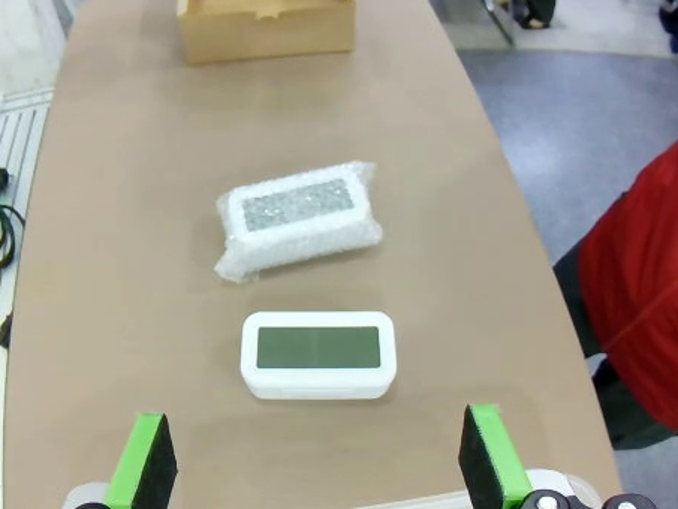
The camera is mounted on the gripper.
[request] Determine whether point (349, 345) is located at a distance greater than 100 centimeters from the camera. Answer yes or no.
[reply] no
[request] Determine whether point (136, 130) is located at a distance greater than 160 centimeters from the camera. Answer yes or no.
[reply] no
[request] Determine whether point (256, 424) is located at a distance greater than 100 centimeters from the camera. Answer yes or no.
[reply] no
[request] Determine whether point (306, 145) is located at a distance greater than 110 centimeters from the camera. Answer yes or no.
[reply] no
[request] Determine whether point (246, 297) is located at a distance greater than 80 centimeters from the camera. Answer yes or no.
[reply] no
[request] Determine whether point (418, 488) is located at a distance greater than 90 centimeters from the camera. Answer yes or no.
[reply] no
[request] What distance separates point (362, 297) from the camera? Reply in plain English.
[reply] 55.4 centimeters.
